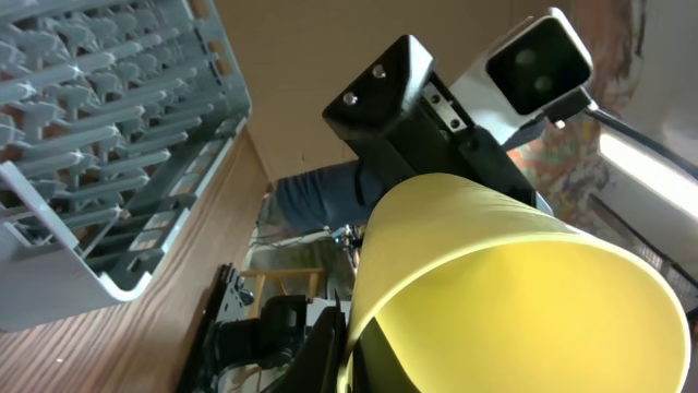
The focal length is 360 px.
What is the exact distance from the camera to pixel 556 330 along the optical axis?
0.349 ft

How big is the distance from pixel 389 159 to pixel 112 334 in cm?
35.2

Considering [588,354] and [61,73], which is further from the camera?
[61,73]

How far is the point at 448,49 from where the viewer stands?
2.594 ft

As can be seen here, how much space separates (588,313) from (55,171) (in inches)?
16.68

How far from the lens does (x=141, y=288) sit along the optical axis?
0.937 feet

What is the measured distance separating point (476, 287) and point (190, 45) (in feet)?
2.03

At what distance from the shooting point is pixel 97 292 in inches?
10.10

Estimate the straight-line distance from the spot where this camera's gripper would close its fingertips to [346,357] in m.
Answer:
0.02

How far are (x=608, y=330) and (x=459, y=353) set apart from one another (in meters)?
0.04

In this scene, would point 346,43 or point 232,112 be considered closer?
point 232,112

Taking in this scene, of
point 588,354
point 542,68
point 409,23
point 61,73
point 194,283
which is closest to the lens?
point 588,354

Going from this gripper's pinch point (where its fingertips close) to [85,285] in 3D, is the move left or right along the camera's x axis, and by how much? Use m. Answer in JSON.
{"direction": "left", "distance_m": 0.189}

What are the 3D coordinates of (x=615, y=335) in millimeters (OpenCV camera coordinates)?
(71, 37, 94)

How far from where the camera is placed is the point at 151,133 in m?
0.47

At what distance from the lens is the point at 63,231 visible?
0.754 ft

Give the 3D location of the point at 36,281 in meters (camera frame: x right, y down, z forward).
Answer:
(-0.220, 0.059, 0.246)

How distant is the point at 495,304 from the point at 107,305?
0.28 m

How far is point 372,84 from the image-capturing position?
0.18m

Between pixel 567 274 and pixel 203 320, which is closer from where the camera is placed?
pixel 567 274

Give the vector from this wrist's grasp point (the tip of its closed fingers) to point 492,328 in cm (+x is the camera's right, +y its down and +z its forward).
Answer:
(4.9, 1.0, 2.4)

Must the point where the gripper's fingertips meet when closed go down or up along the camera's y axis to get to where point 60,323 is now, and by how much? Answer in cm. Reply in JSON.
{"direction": "down", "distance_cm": 7.9}

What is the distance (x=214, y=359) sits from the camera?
0.49 meters

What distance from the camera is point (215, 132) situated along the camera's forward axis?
55.9 centimetres

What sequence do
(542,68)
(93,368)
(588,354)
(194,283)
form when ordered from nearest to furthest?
(588,354) → (542,68) → (93,368) → (194,283)

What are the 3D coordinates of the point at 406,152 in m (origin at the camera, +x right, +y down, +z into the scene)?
(0.034, -0.027, 0.213)

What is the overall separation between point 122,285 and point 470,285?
27.8 cm
